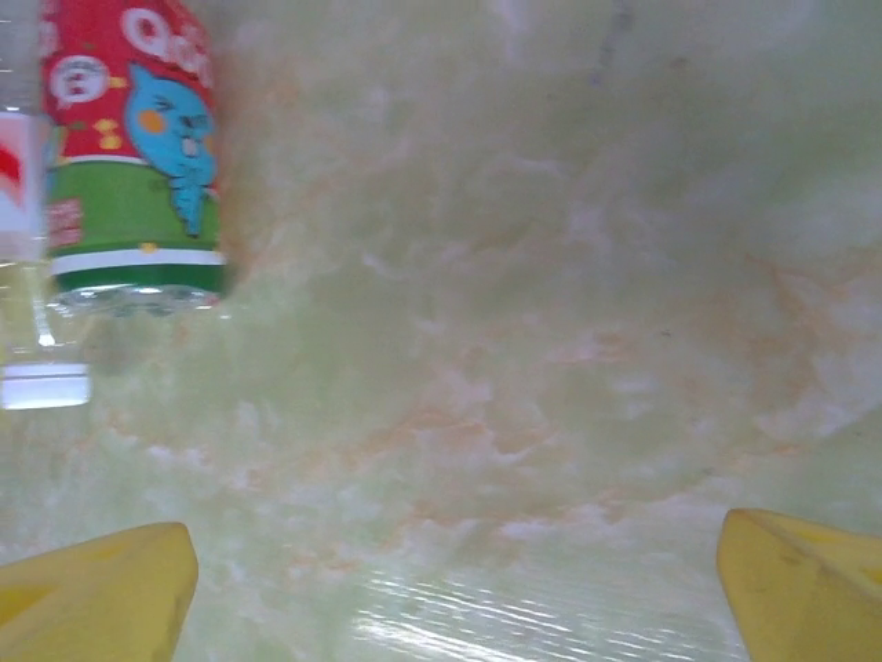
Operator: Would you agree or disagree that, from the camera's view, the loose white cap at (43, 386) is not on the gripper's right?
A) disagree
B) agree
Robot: B) agree
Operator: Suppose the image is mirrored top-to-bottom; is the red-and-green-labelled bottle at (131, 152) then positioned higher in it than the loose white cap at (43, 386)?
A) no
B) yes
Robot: A) no
